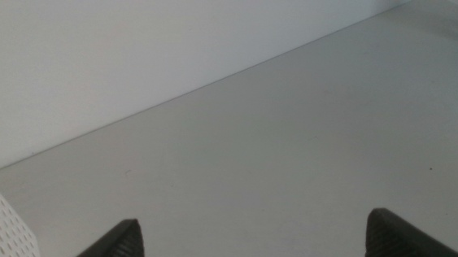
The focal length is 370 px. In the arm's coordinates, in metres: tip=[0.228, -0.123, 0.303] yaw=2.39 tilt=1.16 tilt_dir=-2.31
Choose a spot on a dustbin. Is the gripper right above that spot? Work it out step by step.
Dustbin: pixel (6, 247)
Spot straight below the gripper: below the picture
Gap right in the picture ~ -0.257 m
Gap up in the picture ~ 0.133 m
Picture right, in the arm's axes = (cos(yaw), sin(yaw)) = (cos(2.39), sin(2.39)) = (-0.731, 0.683)
Picture up, in the arm's axes = (-sin(yaw), cos(yaw)) = (-0.683, -0.731)
Move = gap right * picture right + gap up * picture up = -0.257 * (-0.731, 0.683) + 0.133 * (-0.683, -0.731) = (0.097, -0.273) m
Target = tip + move = (0.228, -0.123) + (0.097, -0.273) = (0.325, -0.396) m
Distance to move = sqrt(0.097**2 + (-0.273)**2) = 0.290 m
Lined up (within 0.02 m)? 0.290 >= 0.02, so no
